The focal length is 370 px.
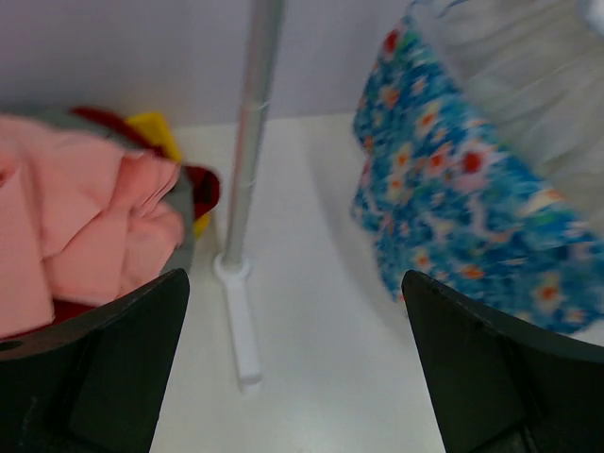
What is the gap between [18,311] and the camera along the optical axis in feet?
1.37

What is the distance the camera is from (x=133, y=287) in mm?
468

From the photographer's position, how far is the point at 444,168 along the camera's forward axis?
356 millimetres

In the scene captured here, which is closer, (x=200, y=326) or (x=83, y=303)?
(x=83, y=303)

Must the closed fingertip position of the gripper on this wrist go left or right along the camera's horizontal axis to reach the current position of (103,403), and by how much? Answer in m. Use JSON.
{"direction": "left", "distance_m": 0.045}

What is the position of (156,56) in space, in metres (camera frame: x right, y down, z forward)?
(-0.229, -0.270, 0.566)

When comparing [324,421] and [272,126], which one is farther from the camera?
[272,126]

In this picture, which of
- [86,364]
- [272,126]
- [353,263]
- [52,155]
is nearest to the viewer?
[86,364]

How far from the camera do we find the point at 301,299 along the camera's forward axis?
1.894 feet

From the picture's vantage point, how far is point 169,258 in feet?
1.56

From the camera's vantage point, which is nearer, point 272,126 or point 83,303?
point 83,303

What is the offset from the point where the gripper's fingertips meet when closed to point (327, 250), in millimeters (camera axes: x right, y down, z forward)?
(43, 16, 475)

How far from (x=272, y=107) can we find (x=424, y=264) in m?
0.47

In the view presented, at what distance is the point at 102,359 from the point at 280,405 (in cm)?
46.7

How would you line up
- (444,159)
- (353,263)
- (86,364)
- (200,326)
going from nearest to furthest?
(86,364) → (444,159) → (200,326) → (353,263)

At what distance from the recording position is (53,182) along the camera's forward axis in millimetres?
450

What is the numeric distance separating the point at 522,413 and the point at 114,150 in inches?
19.62

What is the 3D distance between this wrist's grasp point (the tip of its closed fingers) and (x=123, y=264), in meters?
0.38

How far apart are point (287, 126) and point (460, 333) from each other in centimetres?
68.9

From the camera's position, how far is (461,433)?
0.322 ft

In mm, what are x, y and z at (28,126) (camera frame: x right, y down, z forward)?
(-366, -137, 484)

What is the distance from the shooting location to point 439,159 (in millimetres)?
361

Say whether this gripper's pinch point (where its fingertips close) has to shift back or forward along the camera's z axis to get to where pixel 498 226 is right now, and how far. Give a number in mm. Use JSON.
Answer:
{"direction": "forward", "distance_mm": 158}

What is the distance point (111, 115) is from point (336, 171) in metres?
0.40

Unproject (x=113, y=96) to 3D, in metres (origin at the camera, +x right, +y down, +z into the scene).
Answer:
(-0.318, -0.223, 0.611)

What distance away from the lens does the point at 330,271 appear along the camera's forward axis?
0.61 metres

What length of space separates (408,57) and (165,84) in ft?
1.35
